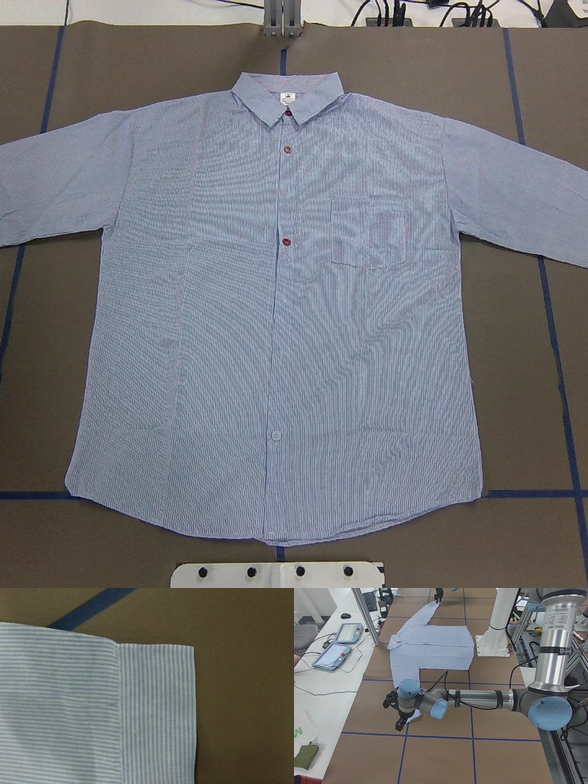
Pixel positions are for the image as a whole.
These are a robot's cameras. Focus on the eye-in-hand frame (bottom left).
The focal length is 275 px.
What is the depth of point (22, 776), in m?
0.176
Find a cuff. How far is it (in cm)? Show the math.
Pixel: (158, 713)
Endpoints: (121, 720), (195, 719)
Apparent size = √((195 − 121)² + (720 − 719)²) = 74 px
Real size ≈ 4.4 cm
Distance = focal length × real size / apparent size = 275 × 4.4 / 74 = 16.4 cm
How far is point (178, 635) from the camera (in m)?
0.163
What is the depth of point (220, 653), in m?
0.159
